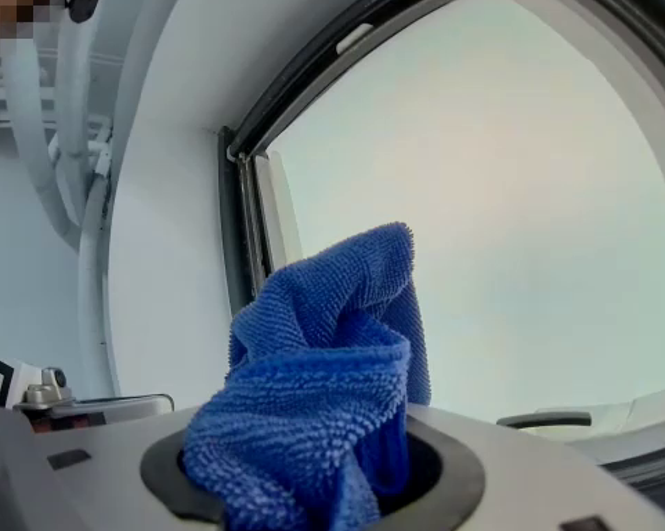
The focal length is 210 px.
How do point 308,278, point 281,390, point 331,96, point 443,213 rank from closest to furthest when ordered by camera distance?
point 281,390 < point 308,278 < point 443,213 < point 331,96

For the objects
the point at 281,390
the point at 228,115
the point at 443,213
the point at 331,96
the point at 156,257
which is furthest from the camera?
the point at 228,115

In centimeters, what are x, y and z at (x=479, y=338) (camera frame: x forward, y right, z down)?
(24.9, 20.4, 9.4)

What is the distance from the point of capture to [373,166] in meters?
0.363

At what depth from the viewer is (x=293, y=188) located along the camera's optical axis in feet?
1.631

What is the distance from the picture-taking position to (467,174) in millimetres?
268

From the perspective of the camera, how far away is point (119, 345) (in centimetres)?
24.6

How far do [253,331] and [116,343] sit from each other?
1.352ft

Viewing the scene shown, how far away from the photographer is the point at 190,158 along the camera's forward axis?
469 mm

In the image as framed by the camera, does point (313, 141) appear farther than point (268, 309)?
Yes

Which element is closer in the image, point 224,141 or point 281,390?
point 281,390

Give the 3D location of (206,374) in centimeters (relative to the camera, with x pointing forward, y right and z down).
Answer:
(34.8, -25.8, 22.1)

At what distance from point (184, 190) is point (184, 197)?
2.2cm

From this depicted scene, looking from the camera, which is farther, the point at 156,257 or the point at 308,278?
the point at 156,257

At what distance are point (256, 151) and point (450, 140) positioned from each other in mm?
458

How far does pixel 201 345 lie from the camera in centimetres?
36.3

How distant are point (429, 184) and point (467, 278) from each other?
149 millimetres

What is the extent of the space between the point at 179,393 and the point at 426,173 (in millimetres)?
586

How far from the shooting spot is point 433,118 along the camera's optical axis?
293 millimetres

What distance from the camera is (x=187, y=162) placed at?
0.461 metres

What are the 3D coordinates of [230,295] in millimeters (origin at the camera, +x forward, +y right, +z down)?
(444, -237, 66)

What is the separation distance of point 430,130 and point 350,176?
162 millimetres

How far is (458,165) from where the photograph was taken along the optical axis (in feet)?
0.903
